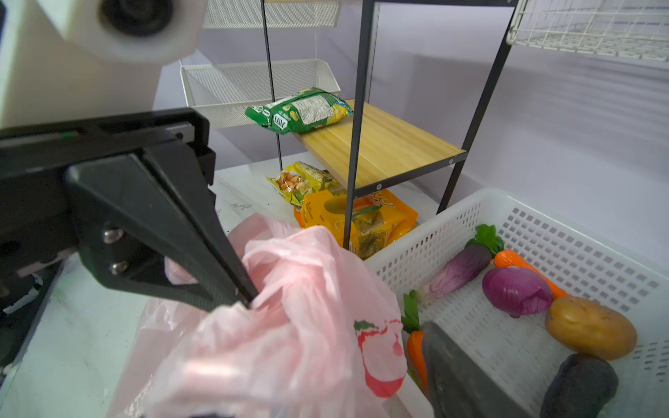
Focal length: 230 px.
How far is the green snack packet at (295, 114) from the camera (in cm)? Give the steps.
Physical size ≈ 14.9 cm
Endpoints: (259, 125), (342, 100)
Apparent size = √((342 − 259)² + (125 − 100)²) = 87 px
Distance from the camera = focal length × physical size / apparent size = 230 × 14.9 / 87 = 39.4 cm
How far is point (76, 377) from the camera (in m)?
0.277
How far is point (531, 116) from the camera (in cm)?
37.2
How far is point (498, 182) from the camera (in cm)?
43.9
